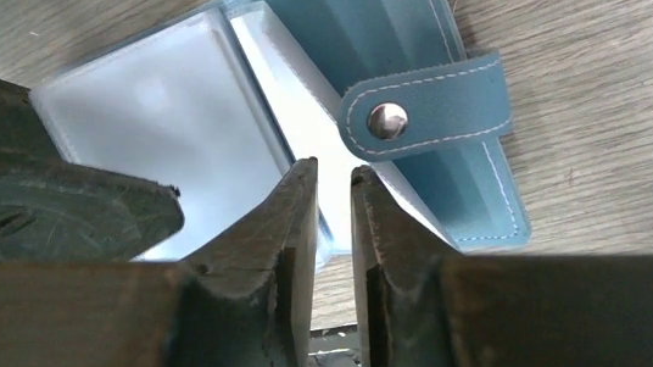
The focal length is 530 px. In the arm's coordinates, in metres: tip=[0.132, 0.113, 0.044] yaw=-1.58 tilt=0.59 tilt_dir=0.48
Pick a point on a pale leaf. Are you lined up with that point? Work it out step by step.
Pale leaf: pixel (290, 88)
Spot straight below the gripper: (345, 158)
Gap right in the image ≈ -0.016 m
Gap up in the image ≈ 0.021 m
Image right, in the arm's axes = (cos(yaw), sin(yaw)) = (cos(-1.58), sin(-1.58)) = (-0.009, -1.000)
Image up, in the arm's axes = (-sin(yaw), cos(yaw)) = (1.000, -0.009)
Move = gap right × image right + gap up × image up = -0.016 × (-0.009, -1.000) + 0.021 × (1.000, -0.009) = (0.021, 0.016) m
New position = tip + move = (0.132, 0.113) + (0.021, 0.016) = (0.153, 0.129) m
Length of the move = √(0.021² + 0.016²) = 0.026 m
Lined up (within 0.02 m)? 0.026 ≥ 0.02, so no
